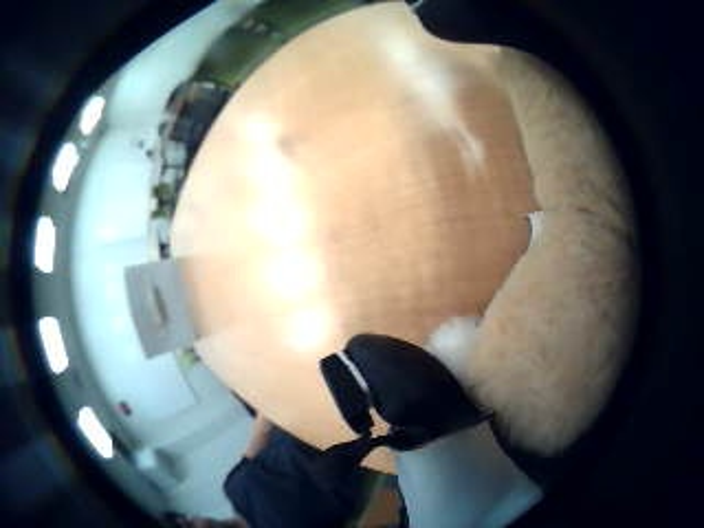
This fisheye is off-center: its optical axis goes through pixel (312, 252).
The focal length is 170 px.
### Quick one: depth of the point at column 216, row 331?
Maybe 0.259 meters.

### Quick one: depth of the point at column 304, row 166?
Maybe 0.111 meters.

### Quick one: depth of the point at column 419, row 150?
Maybe 0.069 meters.

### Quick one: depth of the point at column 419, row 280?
Maybe 0.077 meters.

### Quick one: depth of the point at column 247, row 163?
Maybe 0.151 meters.

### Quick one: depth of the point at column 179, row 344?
Maybe 0.317 meters.

